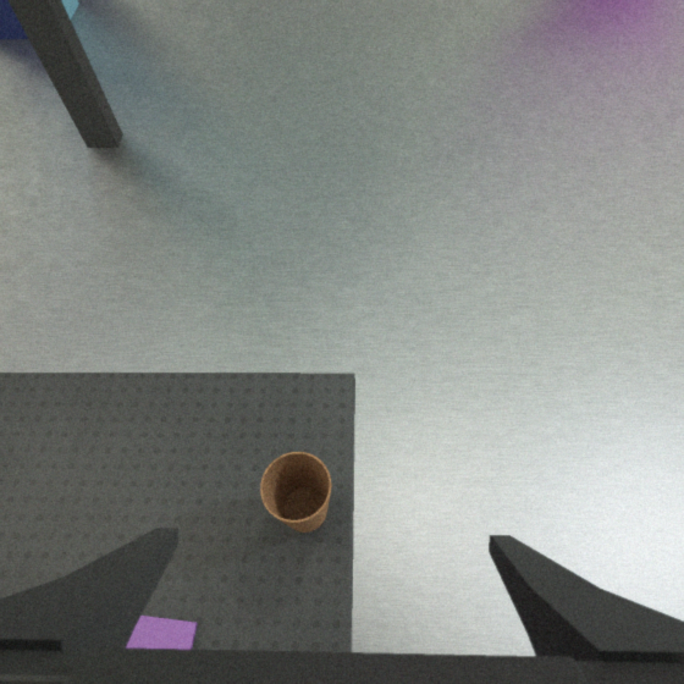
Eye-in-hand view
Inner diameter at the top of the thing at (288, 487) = 45 millimeters
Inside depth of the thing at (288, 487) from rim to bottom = 59 millimeters
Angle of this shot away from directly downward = 31°
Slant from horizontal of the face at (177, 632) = 0°
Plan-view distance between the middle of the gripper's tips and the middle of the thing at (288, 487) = 86 millimeters
